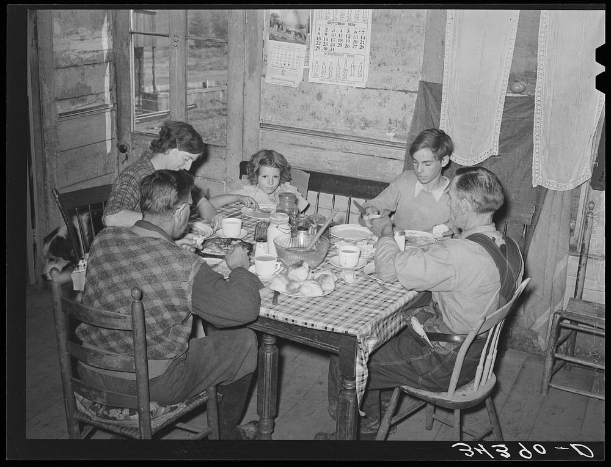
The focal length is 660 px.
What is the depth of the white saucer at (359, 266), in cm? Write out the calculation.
Edge pixels: (329, 259), (367, 263)
Physical size: about 19.4 cm
Apparent size = sqrt((367 - 329)^2 + (263 - 259)^2) = 38 px
Distance from the camera = focal length * physical size / apparent size = 660 * 19.4 / 38 = 336.9 cm
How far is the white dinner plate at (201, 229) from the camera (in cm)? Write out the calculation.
Edge pixels: (189, 223), (212, 234)
Physical size: about 15.3 cm
Apparent size = sqrt((212 - 189)^2 + (234 - 223)^2) = 25 px
Distance from the camera = focal length * physical size / apparent size = 660 * 15.3 / 25 = 403.9 cm
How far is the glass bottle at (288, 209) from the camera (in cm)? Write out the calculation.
Edge pixels: (285, 191), (292, 233)
Physical size: about 25.6 cm
Apparent size = sqrt((292 - 285)^2 + (233 - 191)^2) = 43 px
Distance from the camera = focal length * physical size / apparent size = 660 * 25.6 / 43 = 392.9 cm
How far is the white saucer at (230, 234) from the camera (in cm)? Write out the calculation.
Edge pixels: (215, 233), (248, 233)
Physical size: about 18.8 cm
Apparent size = 248 - 215 = 33 px
Distance from the camera = focal length * physical size / apparent size = 660 * 18.8 / 33 = 376.0 cm
